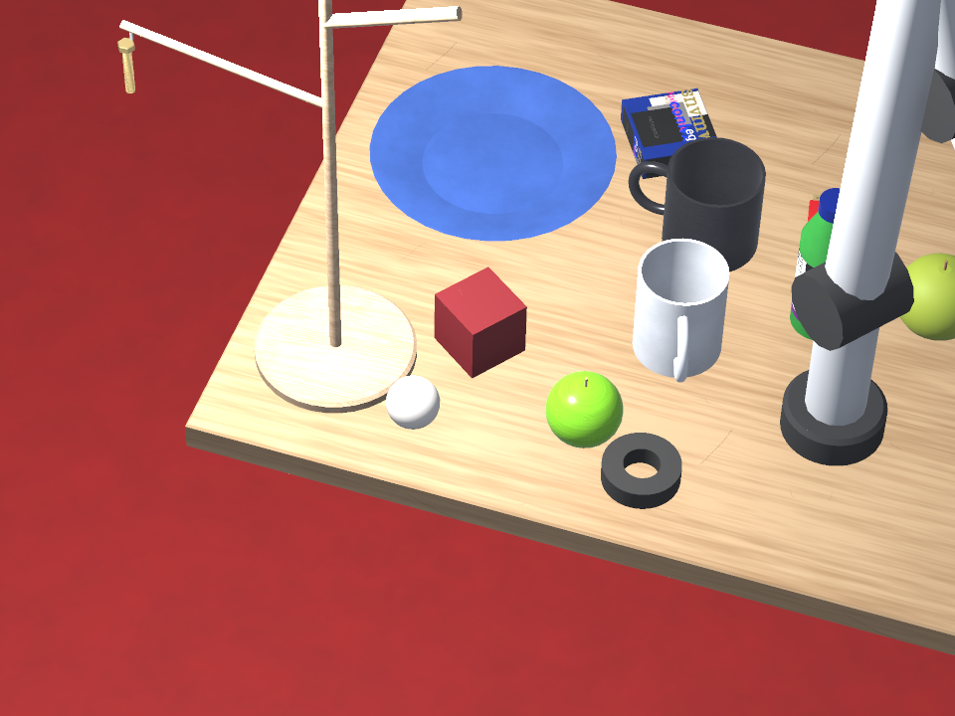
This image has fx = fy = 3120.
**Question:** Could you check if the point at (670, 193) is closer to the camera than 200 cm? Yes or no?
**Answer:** No

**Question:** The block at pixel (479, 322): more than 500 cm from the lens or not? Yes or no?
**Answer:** No

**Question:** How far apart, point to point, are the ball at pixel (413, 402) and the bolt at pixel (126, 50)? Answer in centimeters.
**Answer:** My estimate is 39 cm.

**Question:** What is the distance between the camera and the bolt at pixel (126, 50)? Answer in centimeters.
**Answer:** Maybe 251 cm.

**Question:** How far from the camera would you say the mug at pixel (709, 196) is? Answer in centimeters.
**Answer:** It's roughly 285 cm from the lens.

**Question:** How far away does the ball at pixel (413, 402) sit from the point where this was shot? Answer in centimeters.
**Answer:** Somewhere near 265 cm.

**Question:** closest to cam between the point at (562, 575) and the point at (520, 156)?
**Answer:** The point at (520, 156) is in front.

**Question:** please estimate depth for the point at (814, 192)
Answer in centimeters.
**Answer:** The camera is 287 cm from the point at (814, 192).

